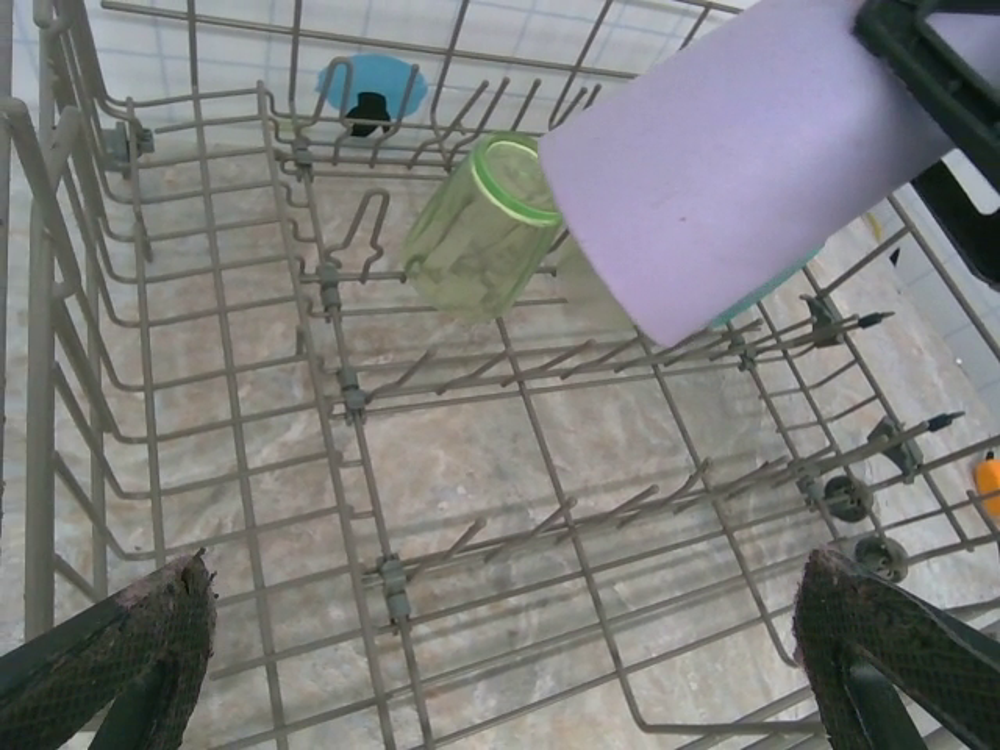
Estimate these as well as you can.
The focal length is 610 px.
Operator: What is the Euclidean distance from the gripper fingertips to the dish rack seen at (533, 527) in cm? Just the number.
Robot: 29.7
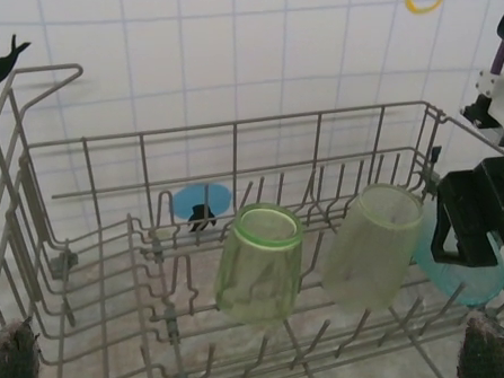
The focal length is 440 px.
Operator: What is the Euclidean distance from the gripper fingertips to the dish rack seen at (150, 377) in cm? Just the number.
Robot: 33.5
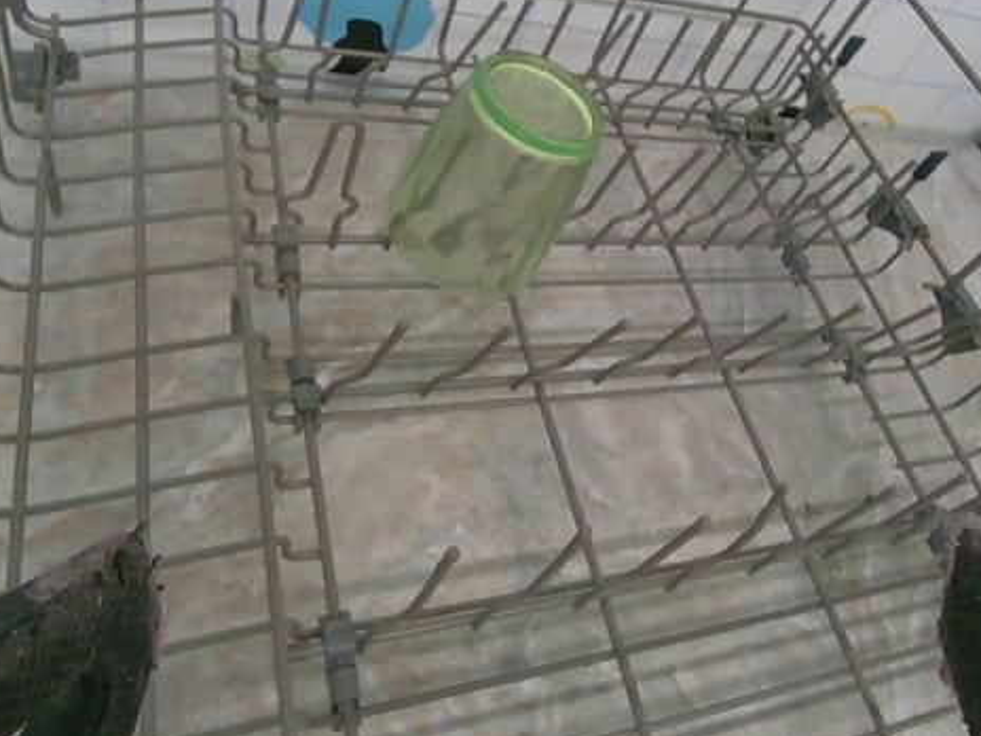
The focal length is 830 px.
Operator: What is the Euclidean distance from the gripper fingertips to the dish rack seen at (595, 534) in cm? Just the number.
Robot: 30.9
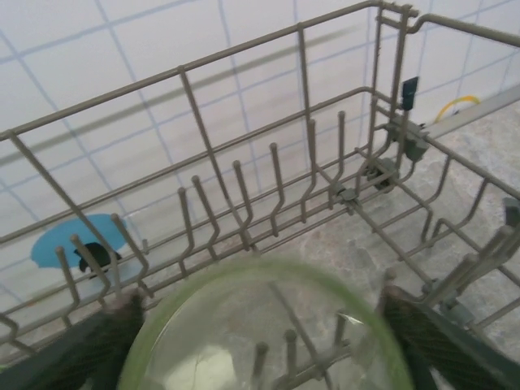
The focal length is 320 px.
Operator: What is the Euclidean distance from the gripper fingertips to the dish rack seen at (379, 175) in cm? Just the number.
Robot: 22.6
